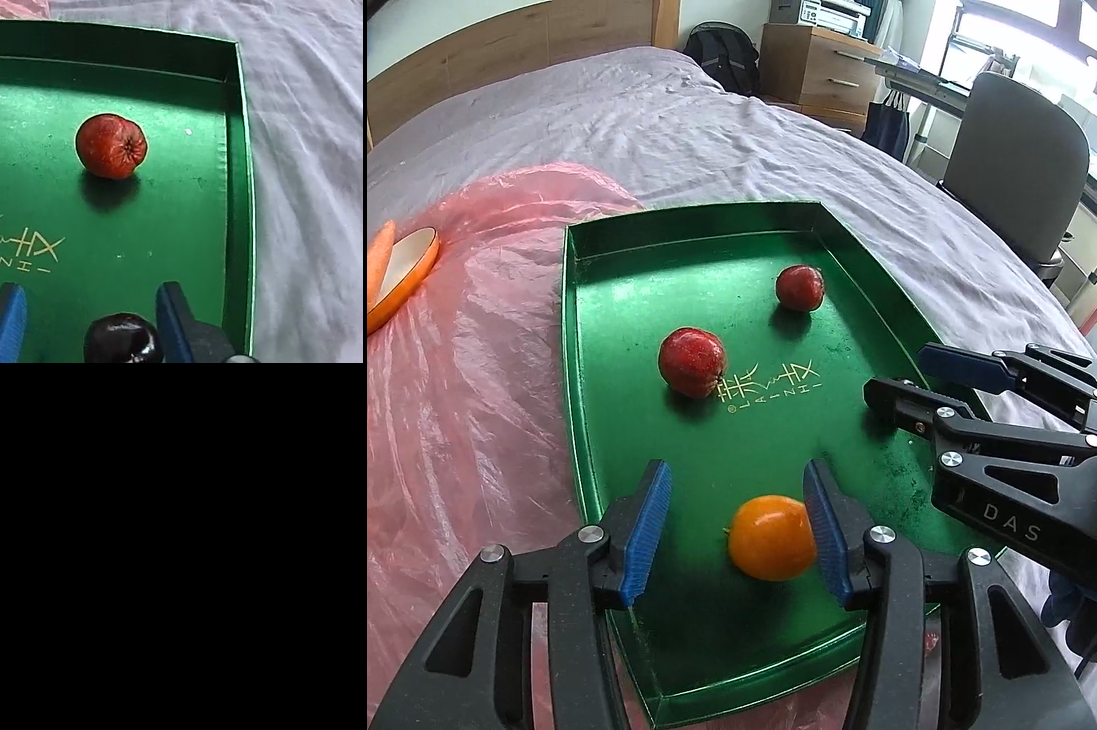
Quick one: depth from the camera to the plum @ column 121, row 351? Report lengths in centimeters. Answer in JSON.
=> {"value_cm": 12.3}
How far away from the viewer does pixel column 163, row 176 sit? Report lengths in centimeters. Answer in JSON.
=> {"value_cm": 20.1}
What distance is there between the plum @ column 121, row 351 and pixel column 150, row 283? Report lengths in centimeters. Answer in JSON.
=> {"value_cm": 4.3}
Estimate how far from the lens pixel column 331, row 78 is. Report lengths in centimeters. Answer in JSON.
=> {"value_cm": 27.3}
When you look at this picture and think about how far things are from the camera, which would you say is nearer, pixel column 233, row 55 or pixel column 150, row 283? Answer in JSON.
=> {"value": "pixel column 150, row 283"}
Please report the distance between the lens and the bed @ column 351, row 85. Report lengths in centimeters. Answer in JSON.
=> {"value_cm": 27.2}
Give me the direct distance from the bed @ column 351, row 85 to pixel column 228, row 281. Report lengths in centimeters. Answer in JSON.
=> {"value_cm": 19.4}
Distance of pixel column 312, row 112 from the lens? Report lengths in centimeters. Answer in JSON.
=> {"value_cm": 24.4}
